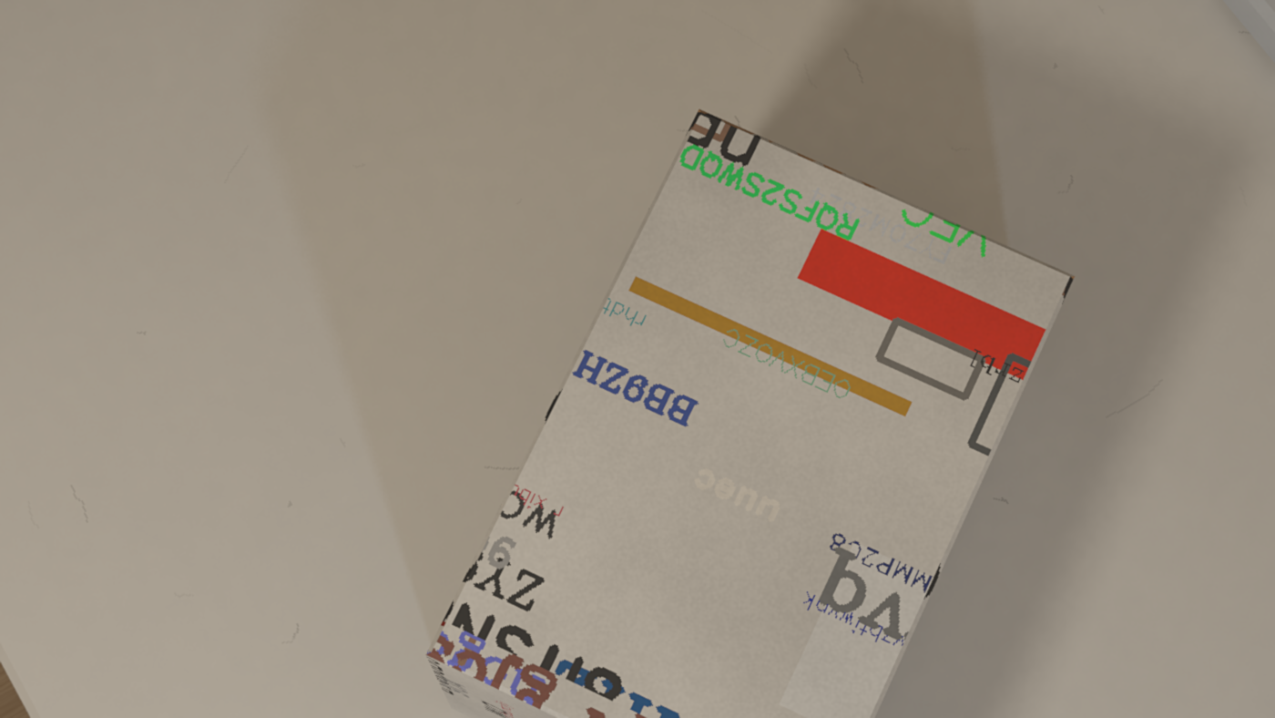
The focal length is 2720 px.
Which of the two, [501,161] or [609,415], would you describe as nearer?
[609,415]

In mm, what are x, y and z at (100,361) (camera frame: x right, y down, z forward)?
(-112, 0, 566)

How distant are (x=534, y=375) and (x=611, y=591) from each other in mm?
91

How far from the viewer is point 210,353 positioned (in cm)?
56.6

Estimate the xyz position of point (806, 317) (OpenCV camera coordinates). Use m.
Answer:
(0.031, -0.008, 0.498)

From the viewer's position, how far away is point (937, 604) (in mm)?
552

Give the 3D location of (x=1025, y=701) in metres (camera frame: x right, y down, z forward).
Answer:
(0.078, 0.069, 0.546)

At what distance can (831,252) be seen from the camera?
50.1 cm

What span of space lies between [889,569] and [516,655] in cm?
6.8

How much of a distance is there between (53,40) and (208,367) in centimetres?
8.2

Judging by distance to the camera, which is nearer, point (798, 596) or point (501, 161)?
point (798, 596)

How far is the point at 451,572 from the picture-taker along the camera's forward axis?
21.81 inches

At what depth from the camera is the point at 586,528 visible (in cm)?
48.8

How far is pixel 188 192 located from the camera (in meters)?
0.576

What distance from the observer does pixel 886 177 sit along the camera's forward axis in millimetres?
576

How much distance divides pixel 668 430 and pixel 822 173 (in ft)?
0.187

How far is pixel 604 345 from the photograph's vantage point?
49.7 cm

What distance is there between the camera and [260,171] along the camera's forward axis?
57.7 centimetres

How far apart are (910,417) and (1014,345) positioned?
0.024 meters

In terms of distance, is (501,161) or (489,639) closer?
(489,639)

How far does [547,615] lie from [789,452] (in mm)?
53
